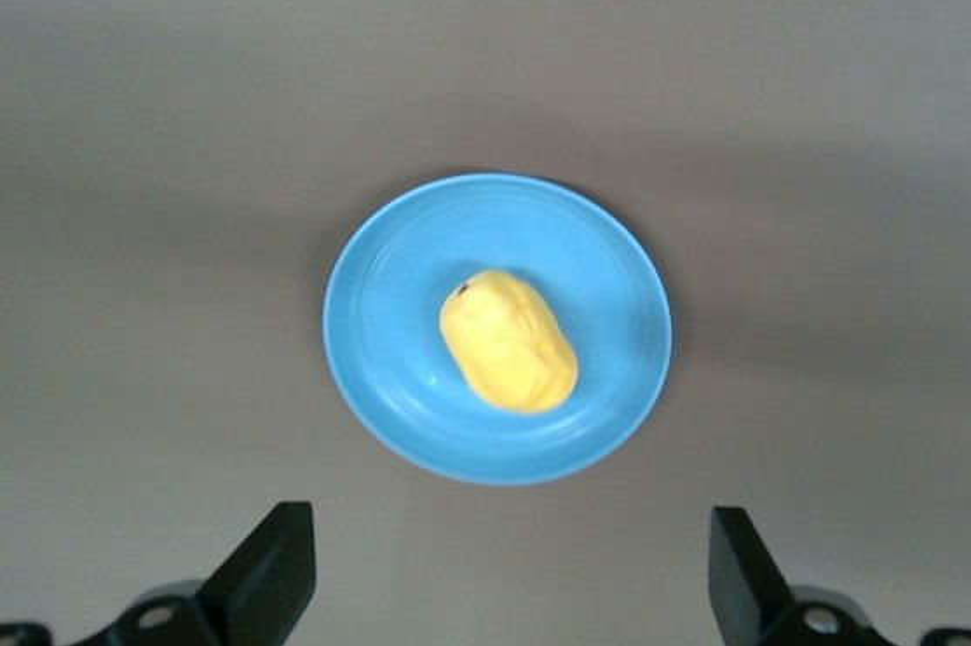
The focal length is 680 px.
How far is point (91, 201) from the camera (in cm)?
38.5
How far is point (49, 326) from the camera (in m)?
0.41
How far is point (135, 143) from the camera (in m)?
0.37
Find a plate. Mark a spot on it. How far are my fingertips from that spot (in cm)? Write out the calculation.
Where the fingertips would meet: at (517, 521), depth ≈ 16.4 cm
Plate: at (462, 225), depth ≈ 37.9 cm
Forward = object depth - fingertip depth = 37.9 - 16.4 = 21.5 cm
Right of the fingertips ≈ -4.5 cm
Down from the fingertips ≈ -8.8 cm
Total distance = sqrt(forward^2 + right^2 + down^2) = sqrt(21.5^2 + (-4.5)^2 + (-8.8)^2) = 23.7 cm
